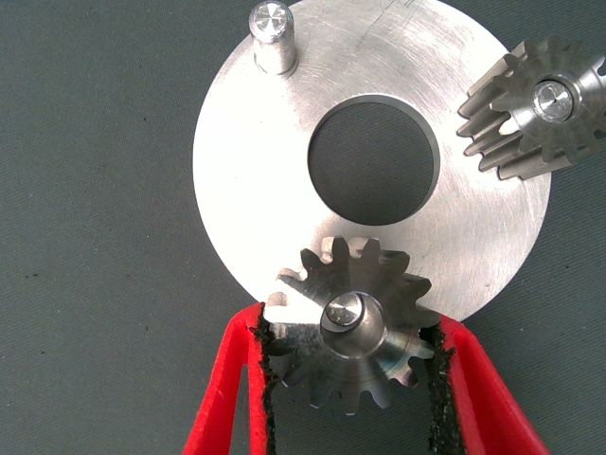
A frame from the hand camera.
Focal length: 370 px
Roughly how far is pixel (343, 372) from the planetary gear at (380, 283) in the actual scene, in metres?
0.021 m
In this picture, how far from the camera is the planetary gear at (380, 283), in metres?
0.085 m
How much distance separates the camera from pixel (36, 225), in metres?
0.139 m
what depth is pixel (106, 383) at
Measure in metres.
0.136 m
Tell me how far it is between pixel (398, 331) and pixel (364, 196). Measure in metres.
0.070 m
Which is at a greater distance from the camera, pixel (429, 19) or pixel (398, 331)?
Pixel (429, 19)
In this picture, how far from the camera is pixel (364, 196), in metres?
0.143 m
